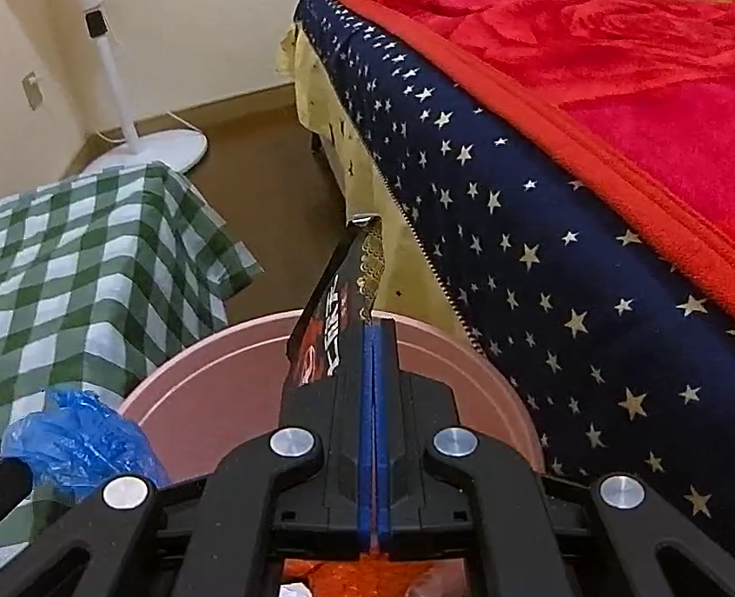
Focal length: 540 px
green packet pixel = No green packet visible.
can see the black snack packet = Yes.
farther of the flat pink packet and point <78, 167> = Not in the image.
